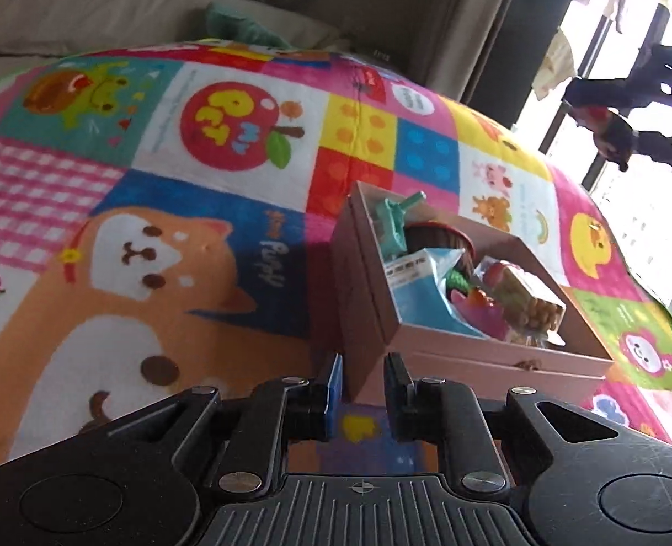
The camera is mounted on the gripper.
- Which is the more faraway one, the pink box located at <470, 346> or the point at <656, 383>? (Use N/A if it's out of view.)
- the point at <656, 383>
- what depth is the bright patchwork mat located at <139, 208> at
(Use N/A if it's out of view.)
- 339 millimetres
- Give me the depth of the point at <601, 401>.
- 331 millimetres
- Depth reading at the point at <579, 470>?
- 57 millimetres
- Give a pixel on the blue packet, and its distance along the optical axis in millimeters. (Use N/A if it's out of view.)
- <418, 285>, 266 millimetres
